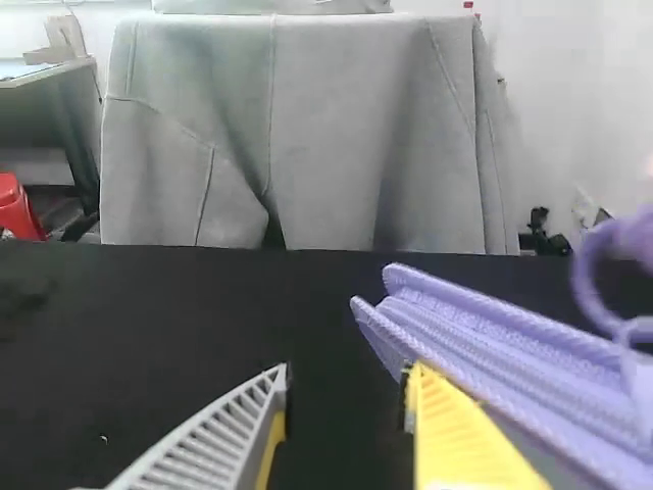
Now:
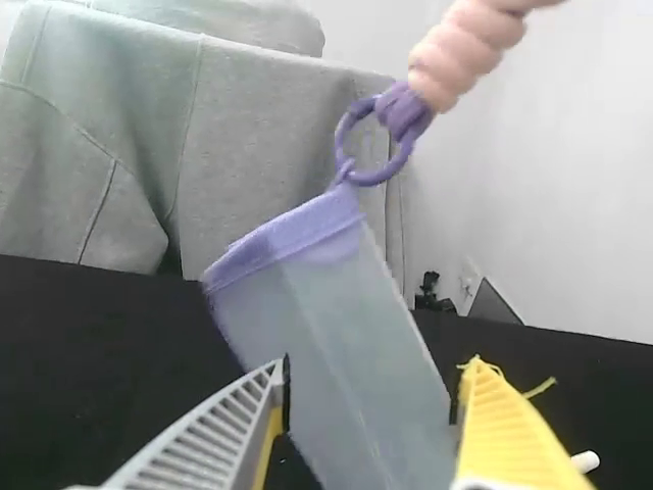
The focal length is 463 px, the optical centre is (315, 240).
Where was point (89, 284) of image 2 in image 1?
[208, 263]
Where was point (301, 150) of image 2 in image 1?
[381, 111]
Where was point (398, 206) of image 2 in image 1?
[488, 151]
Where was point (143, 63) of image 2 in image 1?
[223, 55]
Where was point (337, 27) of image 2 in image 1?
out of view
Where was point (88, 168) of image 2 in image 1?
[191, 160]
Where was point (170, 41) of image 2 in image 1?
[245, 28]
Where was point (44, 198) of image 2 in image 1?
[160, 192]
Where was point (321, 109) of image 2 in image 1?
[397, 66]
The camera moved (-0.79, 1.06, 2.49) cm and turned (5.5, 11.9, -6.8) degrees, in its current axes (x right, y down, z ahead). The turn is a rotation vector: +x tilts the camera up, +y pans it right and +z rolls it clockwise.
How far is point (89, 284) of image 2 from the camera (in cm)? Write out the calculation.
Same point in image 1: (208, 263)
Lens distortion: small
With the camera's turn undone = (208, 263) rotated by (-5.5, -11.9, 6.8) degrees = (94, 291)
Disparity in y = 291 - 284 = 7 px, too small to triangulate
Depth by eye ≈ 44.8 cm
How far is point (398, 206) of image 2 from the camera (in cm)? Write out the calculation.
Same point in image 1: (488, 151)
Lens distortion: small
With the camera's turn undone = (488, 151) rotated by (-5.5, -11.9, 6.8) degrees = (390, 214)
Disparity in x = 390 - 398 = -8 px, too small to triangulate
Depth by eye ≈ 64.8 cm
